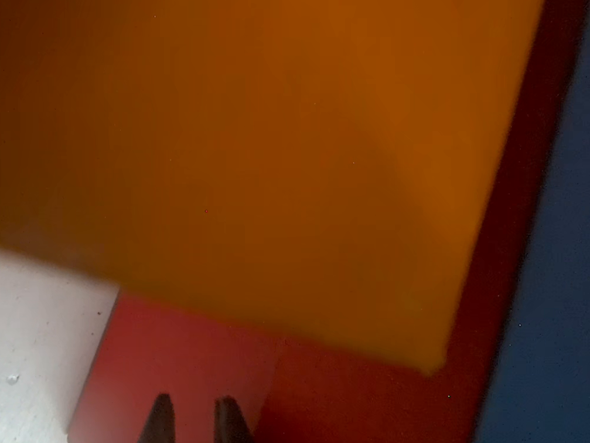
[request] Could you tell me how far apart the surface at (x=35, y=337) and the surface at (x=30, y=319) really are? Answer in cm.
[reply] around 0.7 cm
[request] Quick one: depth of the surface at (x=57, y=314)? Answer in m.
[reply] around 0.126 m
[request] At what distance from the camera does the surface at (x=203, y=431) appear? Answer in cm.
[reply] around 10.2 cm
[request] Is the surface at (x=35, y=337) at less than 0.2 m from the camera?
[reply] yes
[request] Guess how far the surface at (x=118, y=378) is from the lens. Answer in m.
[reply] around 0.131 m
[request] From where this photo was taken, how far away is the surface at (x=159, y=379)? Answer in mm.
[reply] around 118 mm
